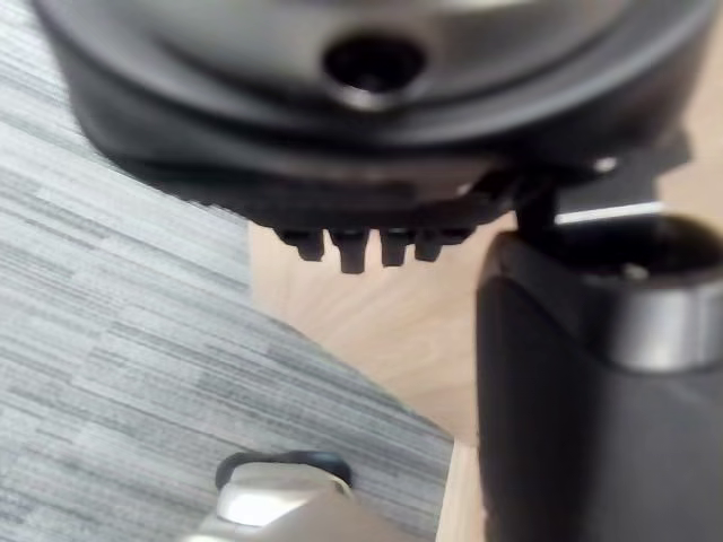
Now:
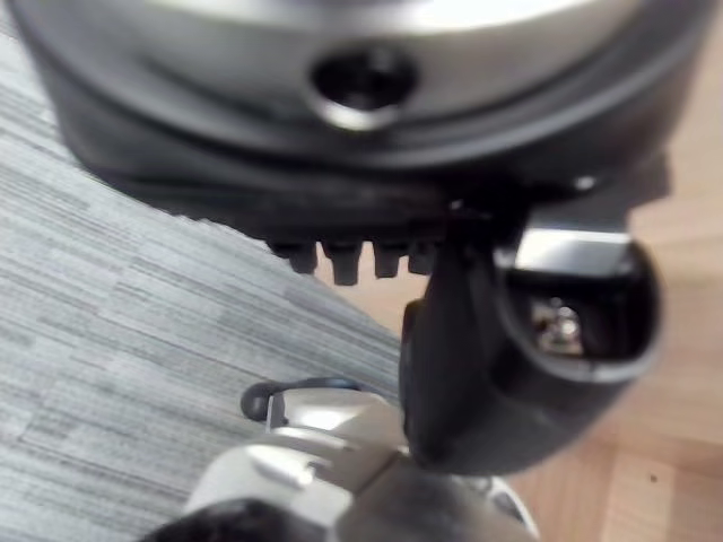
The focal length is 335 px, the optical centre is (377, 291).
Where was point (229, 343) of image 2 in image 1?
[207, 409]
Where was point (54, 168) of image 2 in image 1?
[43, 240]
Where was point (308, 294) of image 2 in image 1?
[293, 351]
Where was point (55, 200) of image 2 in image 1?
[41, 270]
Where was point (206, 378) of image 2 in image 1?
[179, 450]
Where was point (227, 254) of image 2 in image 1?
[209, 315]
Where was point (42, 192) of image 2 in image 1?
[29, 263]
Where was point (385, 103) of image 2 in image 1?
moved
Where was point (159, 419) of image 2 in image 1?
[125, 500]
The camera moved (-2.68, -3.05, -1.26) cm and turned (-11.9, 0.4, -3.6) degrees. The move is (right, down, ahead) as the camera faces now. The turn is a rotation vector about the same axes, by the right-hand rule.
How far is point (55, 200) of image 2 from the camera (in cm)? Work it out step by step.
Match in image 1: (41, 270)
Lens distortion: small
With the camera's turn undone = (41, 270) rotated by (11.9, -0.4, 3.6) degrees = (26, 175)
Disparity in x = 26 - 55 = -29 px
Pixels from centre = 26 - 377 = -351 px
Depth = (focal length * move right - pixels from centre * move ahead) / disparity = (335 * (-2.68) - (-351) * (-1.26)) / (-29) = (-897.8 - 442.26) / (-29) = -1340.06 / (-29) = 46.2 cm
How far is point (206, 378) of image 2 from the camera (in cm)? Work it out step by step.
Match in image 1: (179, 450)
Lens distortion: small
With the camera's turn undone = (179, 450) rotated by (11.9, -0.4, 3.6) degrees = (183, 360)
Disparity in x = 183 - 206 = -23 px
Pixels from centre = 183 - 377 = -194 px
Depth = (focal length * move right - pixels from centre * move ahead) / disparity = (335 * (-2.68) - (-194) * (-1.26)) / (-23) = (-897.8 - 244.44) / (-23) = -1142.24 / (-23) = 49.7 cm
